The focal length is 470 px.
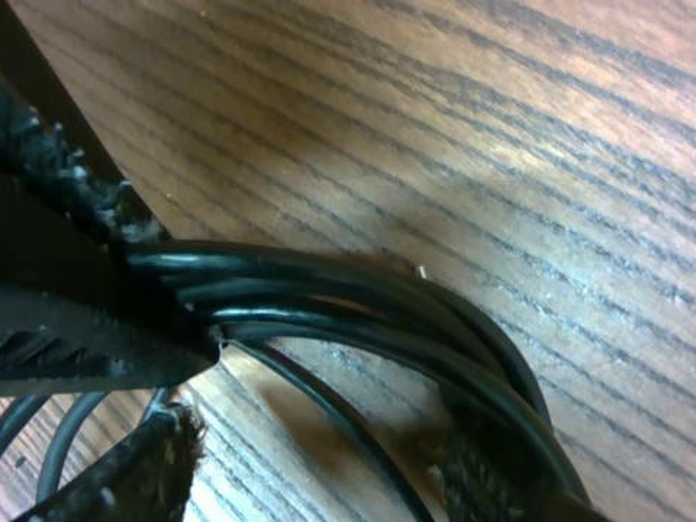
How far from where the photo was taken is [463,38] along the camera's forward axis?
11.4 centimetres

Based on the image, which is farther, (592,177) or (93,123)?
(93,123)

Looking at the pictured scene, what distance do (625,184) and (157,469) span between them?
10.9cm

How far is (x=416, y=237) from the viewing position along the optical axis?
0.368 feet

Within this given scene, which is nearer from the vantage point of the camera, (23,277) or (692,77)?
(23,277)

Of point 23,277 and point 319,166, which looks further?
point 319,166

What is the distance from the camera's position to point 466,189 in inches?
4.38

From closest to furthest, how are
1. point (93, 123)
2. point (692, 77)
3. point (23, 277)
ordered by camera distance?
point (23, 277)
point (692, 77)
point (93, 123)

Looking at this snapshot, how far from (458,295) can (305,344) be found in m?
0.038

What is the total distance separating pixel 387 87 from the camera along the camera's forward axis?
0.380ft

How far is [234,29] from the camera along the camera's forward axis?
12.4 cm

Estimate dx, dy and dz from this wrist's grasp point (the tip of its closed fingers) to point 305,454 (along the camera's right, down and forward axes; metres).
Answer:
(-0.006, 0.012, 0.018)

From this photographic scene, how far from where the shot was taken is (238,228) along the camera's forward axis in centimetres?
12.0

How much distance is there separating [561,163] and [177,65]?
0.333ft

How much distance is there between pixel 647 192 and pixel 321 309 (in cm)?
7.9

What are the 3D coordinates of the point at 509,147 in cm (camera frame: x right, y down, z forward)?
(3.7, -2.6, 11.1)

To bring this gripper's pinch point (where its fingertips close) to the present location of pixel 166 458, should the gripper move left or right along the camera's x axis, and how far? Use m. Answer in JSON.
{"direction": "left", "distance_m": 0.024}

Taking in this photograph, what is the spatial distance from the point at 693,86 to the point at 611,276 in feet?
0.148

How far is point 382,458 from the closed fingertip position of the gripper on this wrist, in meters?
0.022

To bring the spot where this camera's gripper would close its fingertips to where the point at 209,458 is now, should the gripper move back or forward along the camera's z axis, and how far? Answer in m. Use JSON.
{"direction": "forward", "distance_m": 0.022}

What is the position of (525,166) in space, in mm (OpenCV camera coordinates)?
(41, -22, 110)

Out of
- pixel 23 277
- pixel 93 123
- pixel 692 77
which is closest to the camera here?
pixel 23 277

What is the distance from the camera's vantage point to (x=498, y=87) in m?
0.112

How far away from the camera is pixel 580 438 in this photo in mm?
104

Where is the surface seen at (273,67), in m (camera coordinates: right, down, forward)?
(-0.020, -0.051, 0.121)

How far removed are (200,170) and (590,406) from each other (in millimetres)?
108

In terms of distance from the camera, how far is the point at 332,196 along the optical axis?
0.116 meters
